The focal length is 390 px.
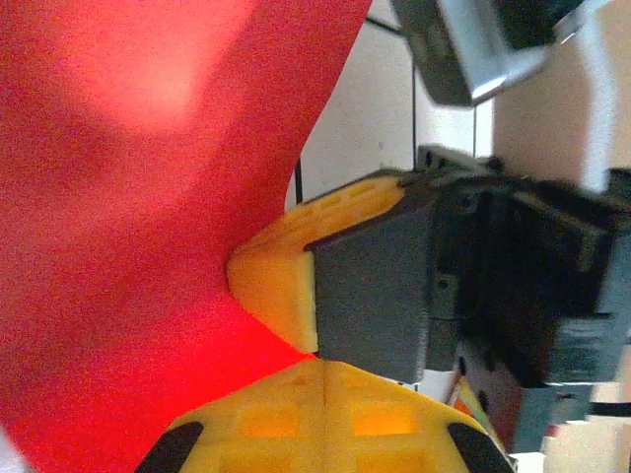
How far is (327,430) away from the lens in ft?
0.204

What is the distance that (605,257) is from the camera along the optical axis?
8.1 cm

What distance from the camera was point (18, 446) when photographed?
0.092 metres

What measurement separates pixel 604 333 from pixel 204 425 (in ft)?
0.288

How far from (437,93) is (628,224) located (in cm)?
5.9

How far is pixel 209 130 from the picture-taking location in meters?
0.124

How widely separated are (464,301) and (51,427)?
118mm

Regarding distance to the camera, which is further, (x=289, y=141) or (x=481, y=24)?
(x=289, y=141)

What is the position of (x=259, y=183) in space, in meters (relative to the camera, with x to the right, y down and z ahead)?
(-0.019, -0.020, 0.141)

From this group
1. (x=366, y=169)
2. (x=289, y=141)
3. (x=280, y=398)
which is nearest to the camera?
(x=280, y=398)

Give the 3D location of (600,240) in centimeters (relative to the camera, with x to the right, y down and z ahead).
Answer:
(6.1, 0.0, 8.2)

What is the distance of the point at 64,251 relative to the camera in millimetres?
96

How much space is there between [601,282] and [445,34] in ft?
0.223

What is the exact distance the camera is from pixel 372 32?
0.187m

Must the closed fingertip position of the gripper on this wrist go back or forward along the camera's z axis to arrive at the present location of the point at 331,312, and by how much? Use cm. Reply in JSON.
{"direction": "forward", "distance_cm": 1.8}

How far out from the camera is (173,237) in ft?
0.386

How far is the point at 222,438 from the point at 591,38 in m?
0.117

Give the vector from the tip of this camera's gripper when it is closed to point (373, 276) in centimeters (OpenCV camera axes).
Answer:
(1.5, -2.4, 1.4)

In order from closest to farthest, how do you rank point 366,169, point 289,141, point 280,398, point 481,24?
point 280,398
point 481,24
point 289,141
point 366,169

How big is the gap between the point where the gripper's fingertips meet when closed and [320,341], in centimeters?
2.2

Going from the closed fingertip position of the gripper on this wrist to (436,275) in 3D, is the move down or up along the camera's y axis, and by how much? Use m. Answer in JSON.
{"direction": "up", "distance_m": 0.024}

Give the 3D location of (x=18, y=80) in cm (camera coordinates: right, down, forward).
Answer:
(-6.6, -3.5, 8.6)

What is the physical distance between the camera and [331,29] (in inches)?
6.42

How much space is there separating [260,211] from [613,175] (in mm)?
117

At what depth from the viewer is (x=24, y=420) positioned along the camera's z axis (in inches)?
3.64

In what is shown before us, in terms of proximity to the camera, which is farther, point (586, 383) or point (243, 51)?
point (243, 51)

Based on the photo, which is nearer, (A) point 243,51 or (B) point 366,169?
(A) point 243,51
